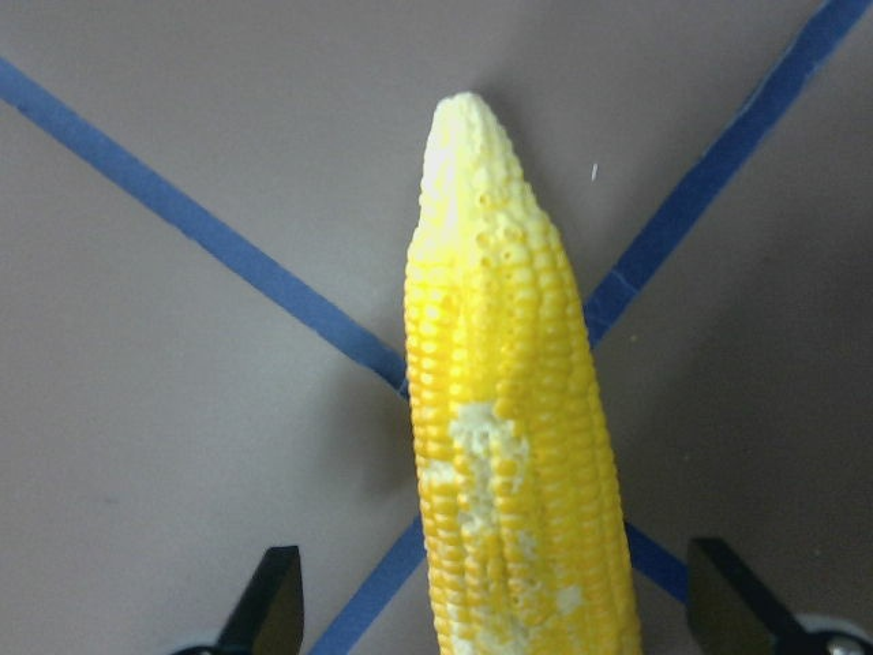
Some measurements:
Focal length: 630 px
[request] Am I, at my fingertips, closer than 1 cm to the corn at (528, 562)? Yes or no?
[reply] no
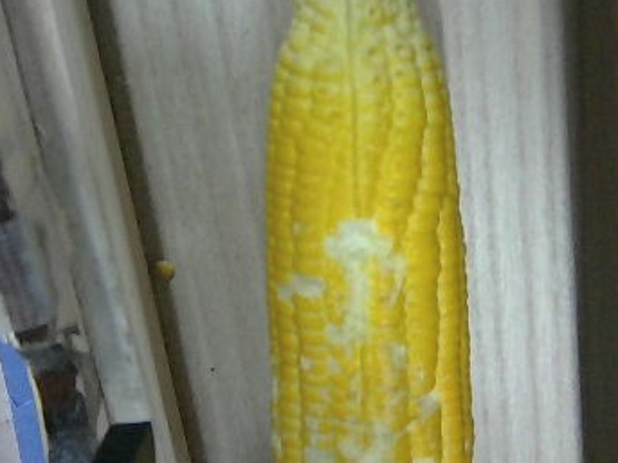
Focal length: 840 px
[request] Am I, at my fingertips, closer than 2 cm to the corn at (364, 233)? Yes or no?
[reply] no
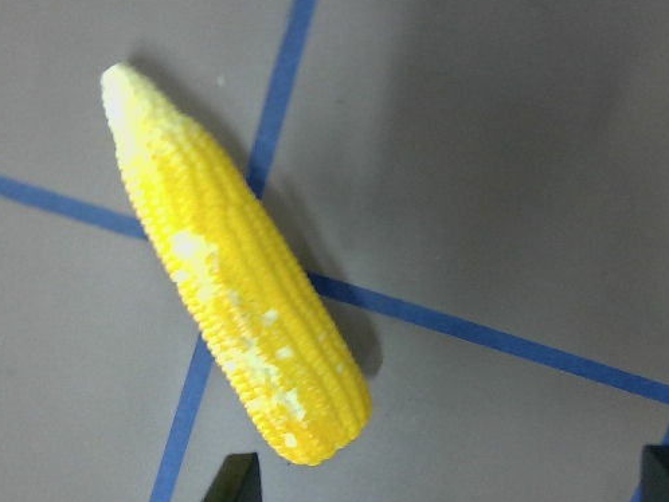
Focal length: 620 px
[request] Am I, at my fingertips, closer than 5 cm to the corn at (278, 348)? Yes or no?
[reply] no
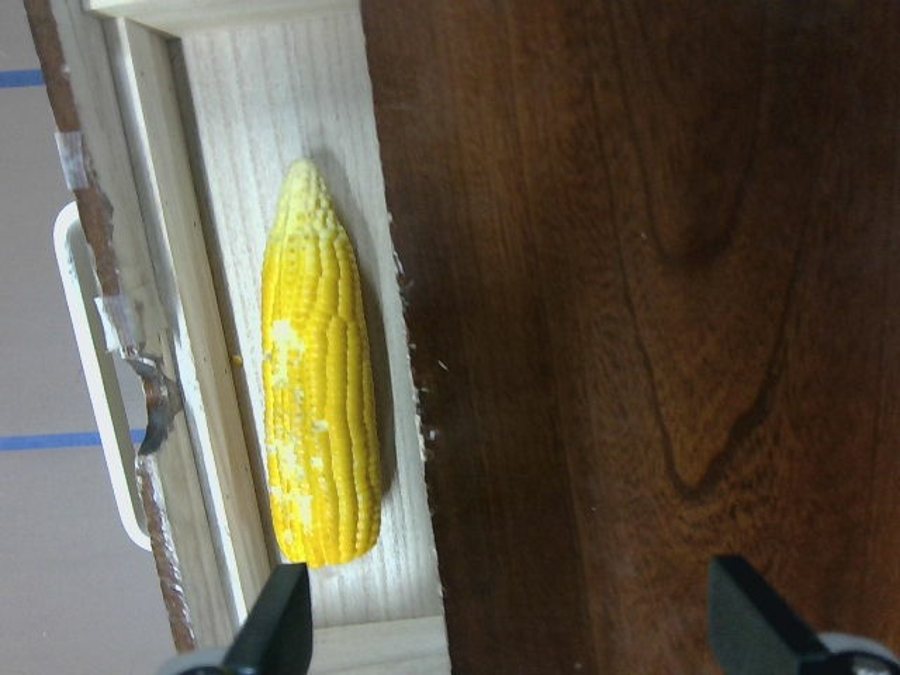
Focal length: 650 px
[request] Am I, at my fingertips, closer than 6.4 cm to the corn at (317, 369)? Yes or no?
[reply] no
